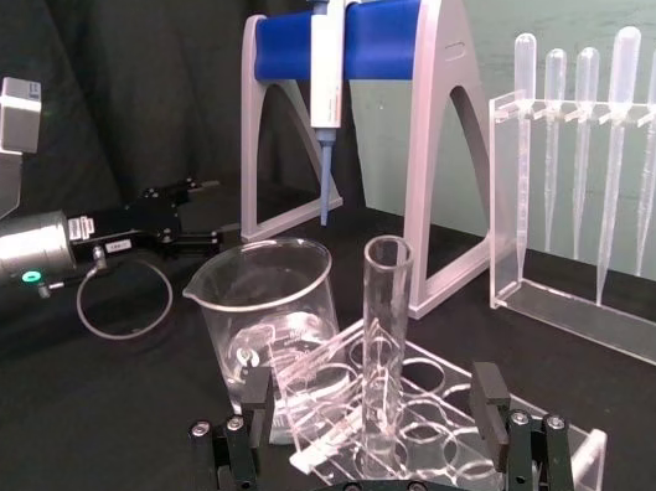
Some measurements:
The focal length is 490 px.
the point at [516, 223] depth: 41.8 cm
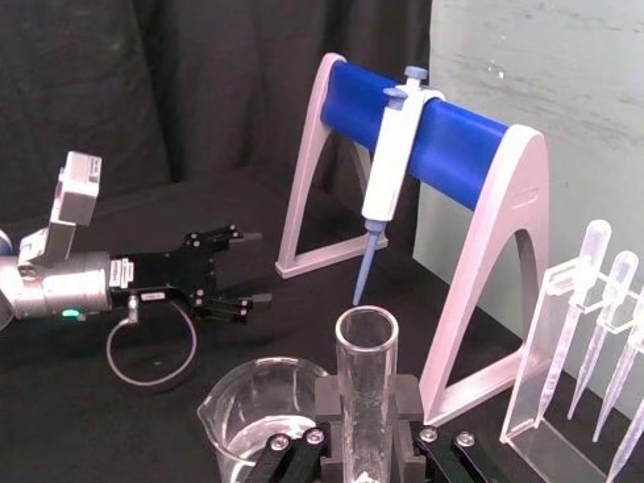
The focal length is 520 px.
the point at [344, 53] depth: 90.6 cm
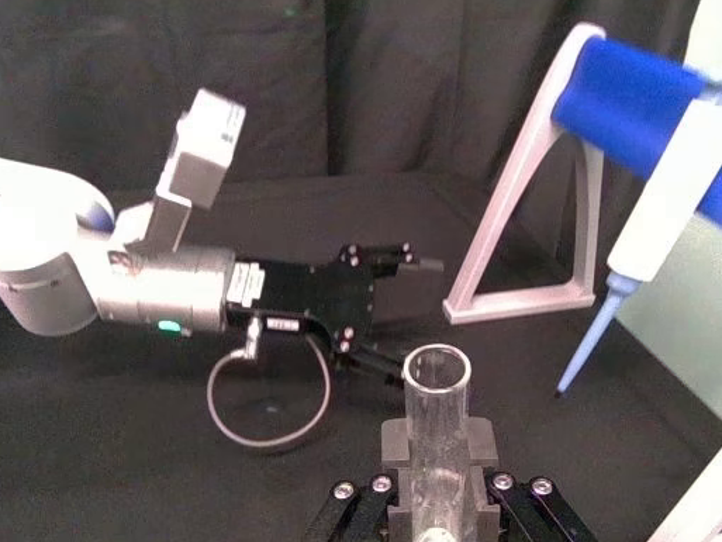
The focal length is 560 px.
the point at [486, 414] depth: 45.3 cm
